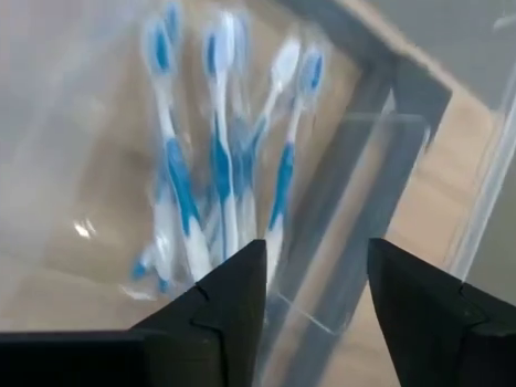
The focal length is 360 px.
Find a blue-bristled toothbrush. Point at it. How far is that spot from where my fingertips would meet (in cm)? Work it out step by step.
Where the fingertips would meet: at (325, 256), depth ≈ 10.9 cm
Blue-bristled toothbrush: at (284, 65), depth ≈ 25.3 cm
Forward = object depth - fingertip depth = 25.3 - 10.9 = 14.4 cm
Right of the fingertips ≈ -1.5 cm
Down from the fingertips ≈ -11.0 cm
Total distance = √(forward² + right² + down²) = √(14.4² + (-1.5)² + (-11.0)²) = 18.2 cm
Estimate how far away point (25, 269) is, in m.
0.21
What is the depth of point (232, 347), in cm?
6.6
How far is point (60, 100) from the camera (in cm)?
21.0
